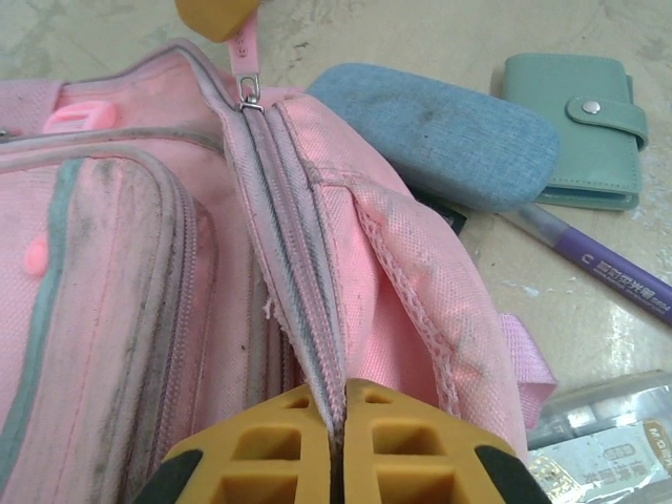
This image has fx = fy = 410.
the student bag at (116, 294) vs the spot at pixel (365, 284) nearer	The spot at pixel (365, 284)
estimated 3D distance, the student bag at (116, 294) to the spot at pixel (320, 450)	3.5 inches
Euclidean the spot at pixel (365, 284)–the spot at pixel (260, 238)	1.1 inches
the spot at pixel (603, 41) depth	11.6 inches
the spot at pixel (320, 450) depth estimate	2.5 inches
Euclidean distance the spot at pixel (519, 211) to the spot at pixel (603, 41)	6.7 inches
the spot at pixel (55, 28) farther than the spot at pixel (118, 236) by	9.7 inches
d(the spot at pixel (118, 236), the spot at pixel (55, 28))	14.6 inches
